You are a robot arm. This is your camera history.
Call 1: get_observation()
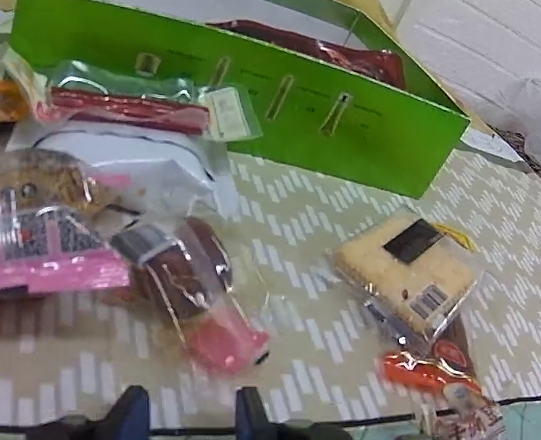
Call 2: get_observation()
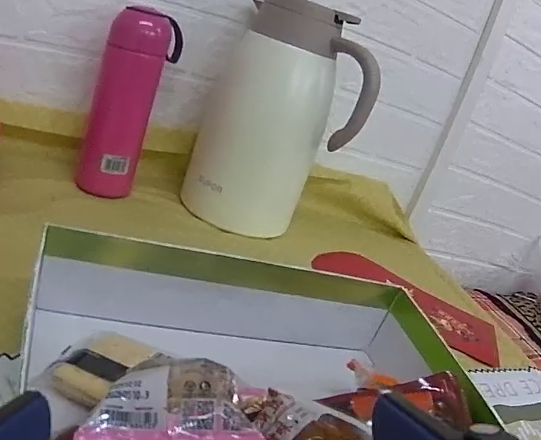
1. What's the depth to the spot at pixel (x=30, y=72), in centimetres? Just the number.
53.2
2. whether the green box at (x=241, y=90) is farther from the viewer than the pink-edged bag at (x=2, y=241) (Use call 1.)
yes
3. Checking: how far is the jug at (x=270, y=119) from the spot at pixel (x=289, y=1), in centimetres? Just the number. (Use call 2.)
12.4
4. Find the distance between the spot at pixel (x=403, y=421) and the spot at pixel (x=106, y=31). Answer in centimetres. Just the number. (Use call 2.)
53.7
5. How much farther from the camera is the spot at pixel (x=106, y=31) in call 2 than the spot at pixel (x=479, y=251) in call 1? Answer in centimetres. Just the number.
19.9
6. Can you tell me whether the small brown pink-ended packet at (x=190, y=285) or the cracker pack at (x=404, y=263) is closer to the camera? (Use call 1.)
small brown pink-ended packet
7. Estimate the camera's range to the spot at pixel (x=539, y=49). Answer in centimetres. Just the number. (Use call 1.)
97.3
